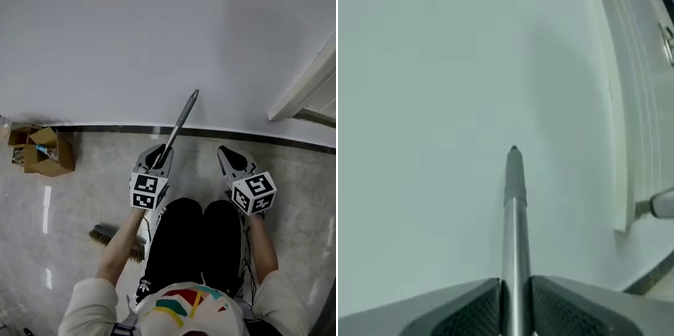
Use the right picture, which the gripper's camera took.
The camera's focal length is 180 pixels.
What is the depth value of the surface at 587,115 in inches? 14.5
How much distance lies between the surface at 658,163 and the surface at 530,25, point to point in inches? 27.2
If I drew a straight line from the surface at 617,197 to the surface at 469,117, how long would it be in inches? 14.6
